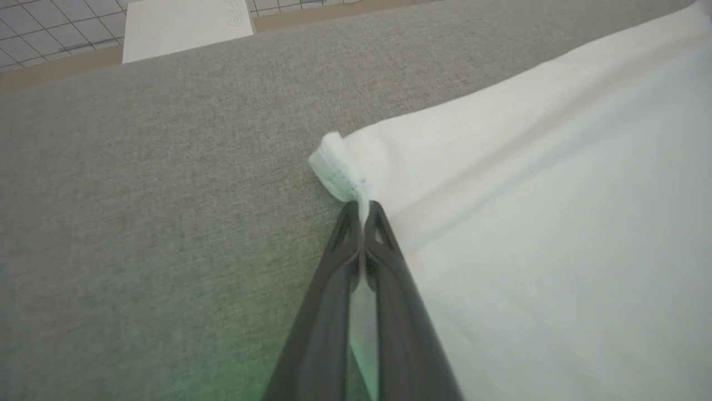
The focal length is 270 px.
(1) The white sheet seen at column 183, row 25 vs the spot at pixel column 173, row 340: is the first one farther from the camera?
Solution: yes
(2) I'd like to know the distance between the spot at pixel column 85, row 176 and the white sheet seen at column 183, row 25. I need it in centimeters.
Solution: 49.9 centimetres
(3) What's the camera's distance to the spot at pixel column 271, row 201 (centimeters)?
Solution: 9.4 centimetres
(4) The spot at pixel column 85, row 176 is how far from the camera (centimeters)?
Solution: 9.9 centimetres
